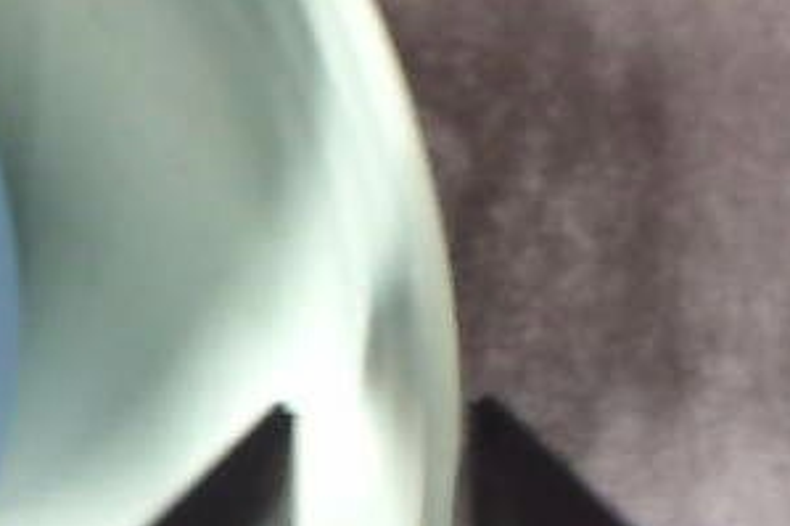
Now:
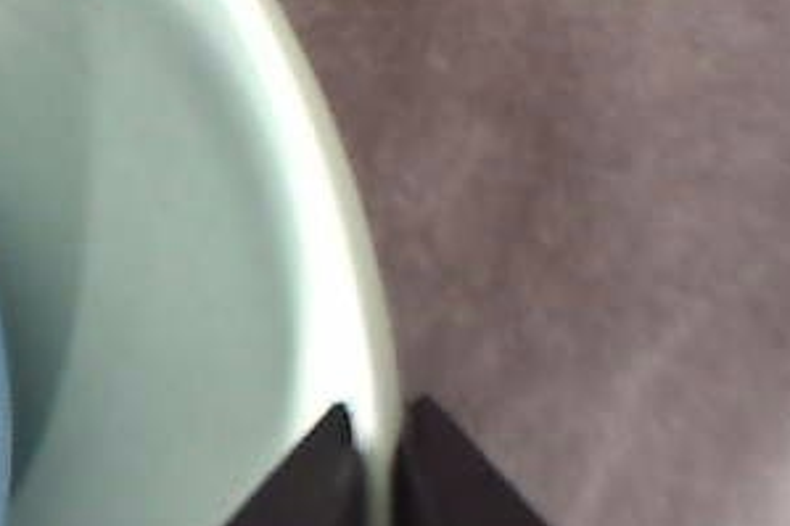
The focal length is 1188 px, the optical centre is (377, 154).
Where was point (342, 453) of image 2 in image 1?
on the gripper
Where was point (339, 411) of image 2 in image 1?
on the gripper
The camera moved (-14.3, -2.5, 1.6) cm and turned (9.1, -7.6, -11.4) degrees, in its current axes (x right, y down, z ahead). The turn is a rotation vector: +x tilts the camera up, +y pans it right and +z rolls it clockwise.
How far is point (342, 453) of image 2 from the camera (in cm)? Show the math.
Match in image 1: it moves with the camera, so can't triangulate
Estimated depth ≈ 10.8 cm
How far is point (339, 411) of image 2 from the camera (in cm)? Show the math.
Match in image 1: it moves with the camera, so can't triangulate
Estimated depth ≈ 11.7 cm
